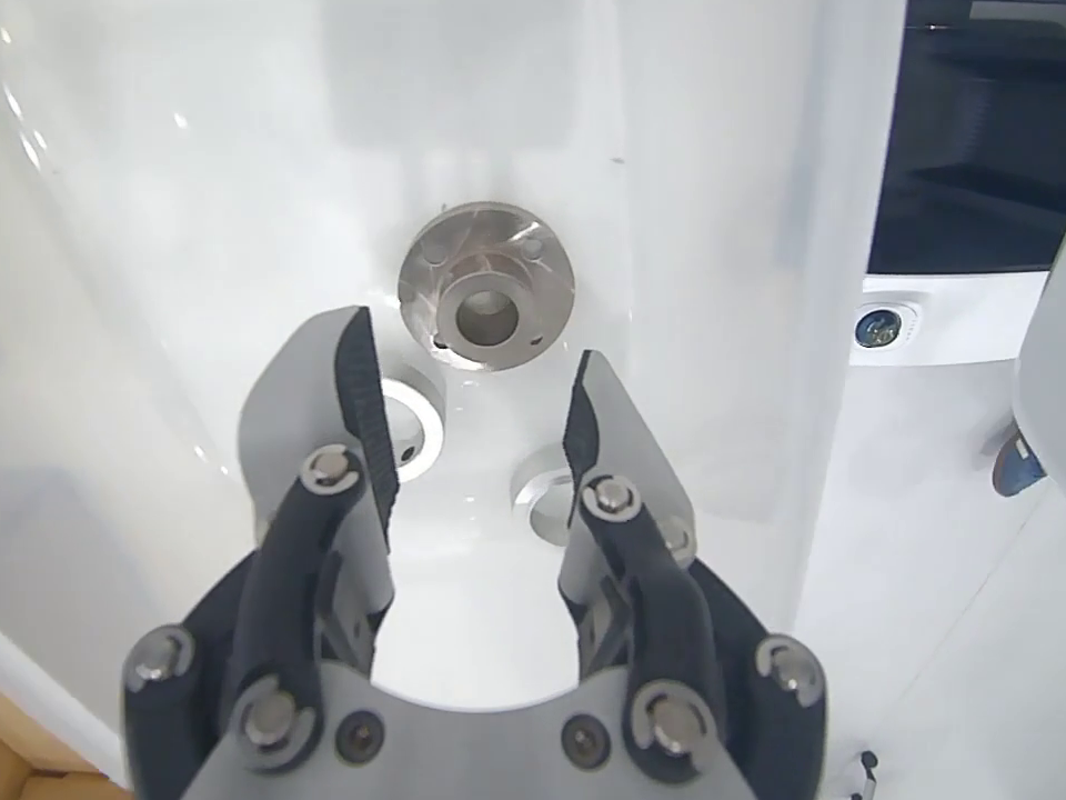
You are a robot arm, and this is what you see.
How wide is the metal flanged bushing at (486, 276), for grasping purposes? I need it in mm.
about 55 millimetres
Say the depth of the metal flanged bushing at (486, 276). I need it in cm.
about 15.3 centimetres
